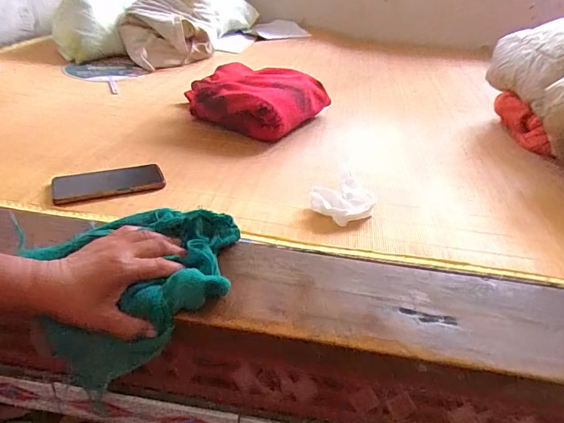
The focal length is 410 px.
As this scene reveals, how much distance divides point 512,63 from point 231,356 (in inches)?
38.90

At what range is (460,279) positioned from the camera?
48.4cm

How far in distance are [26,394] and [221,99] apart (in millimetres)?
617

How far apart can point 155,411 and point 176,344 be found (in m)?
0.13

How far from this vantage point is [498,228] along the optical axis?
2.041ft

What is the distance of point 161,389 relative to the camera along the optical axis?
1.673ft

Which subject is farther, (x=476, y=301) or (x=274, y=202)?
(x=274, y=202)

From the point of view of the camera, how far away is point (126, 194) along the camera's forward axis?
2.115 ft

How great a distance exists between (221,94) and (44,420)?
804 mm

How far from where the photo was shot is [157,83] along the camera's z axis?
120.8 centimetres

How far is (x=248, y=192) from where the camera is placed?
66.0 cm

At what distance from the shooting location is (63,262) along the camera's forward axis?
0.40 meters

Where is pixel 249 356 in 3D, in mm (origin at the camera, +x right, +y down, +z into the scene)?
(-36, 161, 456)

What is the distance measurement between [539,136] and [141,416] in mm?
955

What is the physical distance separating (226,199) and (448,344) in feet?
1.25

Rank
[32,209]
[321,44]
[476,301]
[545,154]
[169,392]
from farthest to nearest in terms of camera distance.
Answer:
[321,44] > [545,154] > [32,209] > [169,392] > [476,301]

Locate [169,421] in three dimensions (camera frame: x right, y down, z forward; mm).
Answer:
(-143, 267, 528)

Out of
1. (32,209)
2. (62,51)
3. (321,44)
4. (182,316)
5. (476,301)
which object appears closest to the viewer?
(182,316)

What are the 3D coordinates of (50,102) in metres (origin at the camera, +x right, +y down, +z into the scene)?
(-0.566, -0.267, 1.013)

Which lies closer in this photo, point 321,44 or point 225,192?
point 225,192

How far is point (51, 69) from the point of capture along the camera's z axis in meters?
1.23

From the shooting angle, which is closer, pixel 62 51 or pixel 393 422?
pixel 393 422

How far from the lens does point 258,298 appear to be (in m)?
0.44
